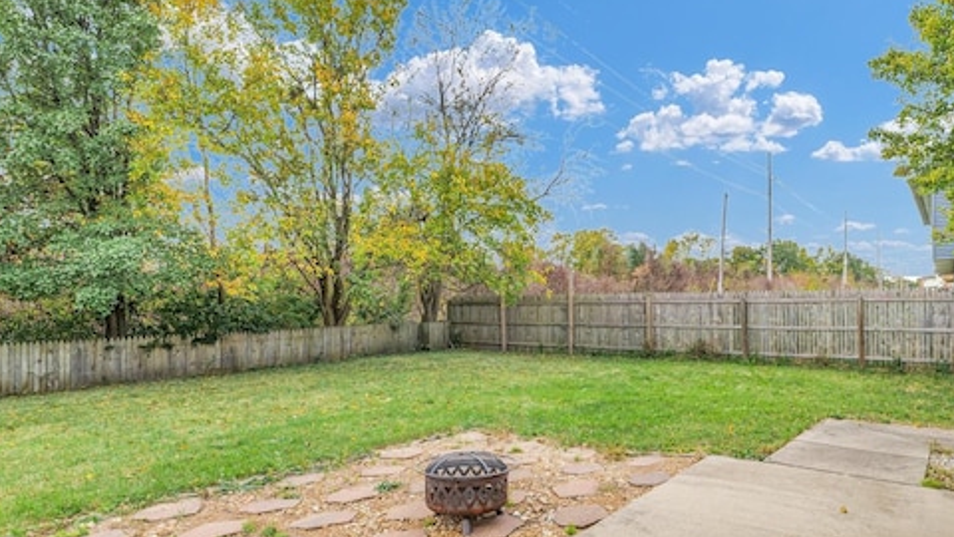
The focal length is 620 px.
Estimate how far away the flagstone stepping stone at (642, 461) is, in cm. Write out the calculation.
Edge pixels: (625, 462), (664, 458)
Real size ≈ 28.3 cm
Size in pixels = √((664 - 625)² + (462 - 458)²) = 39 px
Distance = focal length · real size / size in pixels = 620 · 28.3 / 39 = 449.9 cm
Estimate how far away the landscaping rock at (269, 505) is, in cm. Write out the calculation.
Edge pixels: (240, 510), (299, 502)
Real size ≈ 36.0 cm
Size in pixels = √((299 - 240)² + (510 - 502)²) = 60 px
Distance = focal length · real size / size in pixels = 620 · 36.0 / 60 = 372.0 cm
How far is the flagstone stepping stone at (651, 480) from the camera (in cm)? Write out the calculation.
Edge pixels: (628, 482), (669, 476)
Real size ≈ 27.3 cm
Size in pixels = √((669 - 628)² + (482 - 476)²) = 41 px
Distance = focal length · real size / size in pixels = 620 · 27.3 / 41 = 412.8 cm
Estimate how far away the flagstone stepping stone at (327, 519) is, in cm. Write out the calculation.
Edge pixels: (291, 525), (355, 514)
Real size ≈ 36.7 cm
Size in pixels = √((355 - 291)² + (525 - 514)²) = 65 px
Distance = focal length · real size / size in pixels = 620 · 36.7 / 65 = 350.1 cm
